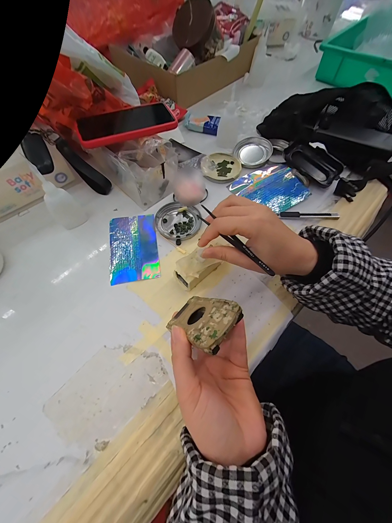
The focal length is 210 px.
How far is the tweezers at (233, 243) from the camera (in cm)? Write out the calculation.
Edge pixels: (200, 205), (274, 275)
Physical size parallel to the image plane ≈ 12.0 cm
Size in pixels = √((274 - 200)² + (275 - 205)²) = 102 px
Distance = focal length · physical size / size in pixels = 210 · 12.0 / 102 = 24.7 cm
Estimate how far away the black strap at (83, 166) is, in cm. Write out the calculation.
Edge pixels: (55, 142), (109, 192)
Physical size parallel to the image plane ≈ 13.1 cm
Size in pixels = √((109 - 55)² + (192 - 142)²) = 74 px
Distance = focal length · physical size / size in pixels = 210 · 13.1 / 74 = 37.2 cm
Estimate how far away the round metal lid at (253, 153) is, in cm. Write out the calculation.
Edge pixels: (233, 152), (272, 152)
Physical size parallel to the image plane ≈ 8.4 cm
Size in pixels = 272 - 233 = 39 px
Distance = focal length · physical size / size in pixels = 210 · 8.4 / 39 = 45.2 cm
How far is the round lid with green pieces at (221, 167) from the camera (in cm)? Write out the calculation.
Edge pixels: (200, 167), (241, 167)
Physical size parallel to the image plane ≈ 8.4 cm
Size in pixels = 241 - 200 = 41 px
Distance = focal length · physical size / size in pixels = 210 · 8.4 / 41 = 43.0 cm
